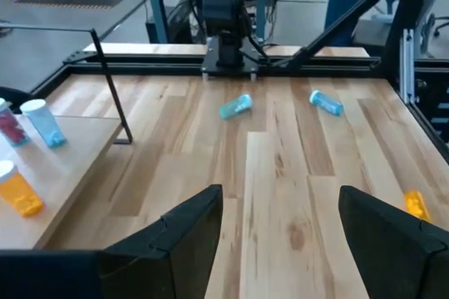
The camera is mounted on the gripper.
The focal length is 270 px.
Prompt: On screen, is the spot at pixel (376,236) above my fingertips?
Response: no

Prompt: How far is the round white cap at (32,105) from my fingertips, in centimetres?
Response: 37.9

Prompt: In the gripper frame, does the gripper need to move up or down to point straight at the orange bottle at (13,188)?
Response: down

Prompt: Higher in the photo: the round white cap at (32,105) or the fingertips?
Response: the round white cap at (32,105)

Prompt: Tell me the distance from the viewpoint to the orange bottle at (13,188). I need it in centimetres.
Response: 24.4

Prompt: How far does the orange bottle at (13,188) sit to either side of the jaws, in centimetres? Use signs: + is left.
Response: +23.8

